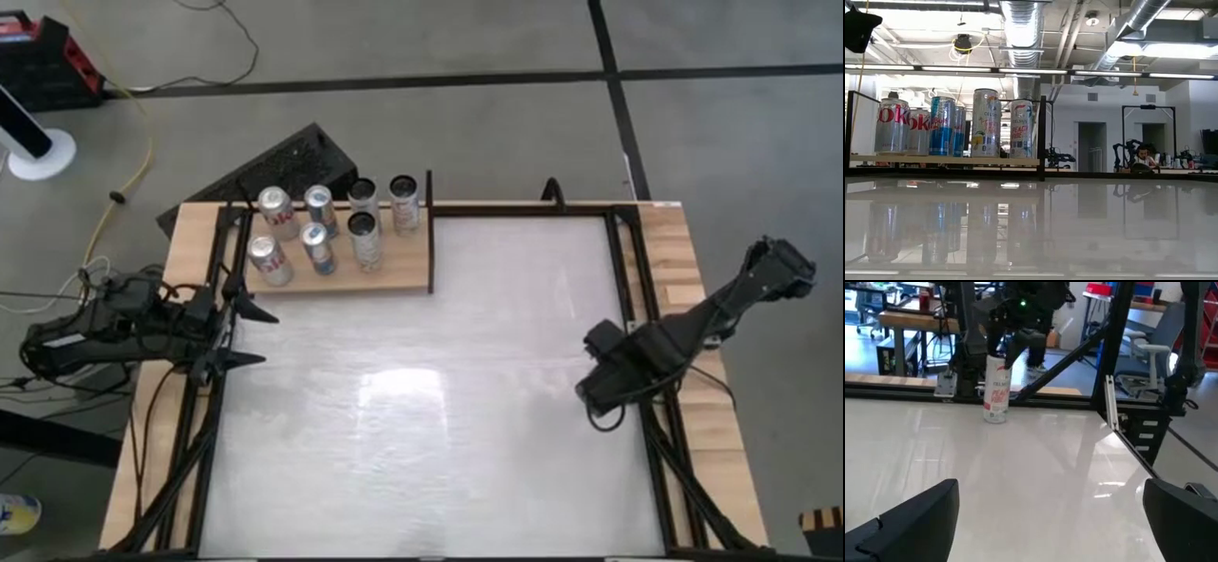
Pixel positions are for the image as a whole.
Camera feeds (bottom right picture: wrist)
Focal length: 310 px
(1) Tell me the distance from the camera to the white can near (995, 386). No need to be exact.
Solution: 708 mm
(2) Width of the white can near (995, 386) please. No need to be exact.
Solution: 55 mm
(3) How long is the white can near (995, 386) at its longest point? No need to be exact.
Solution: 160 mm
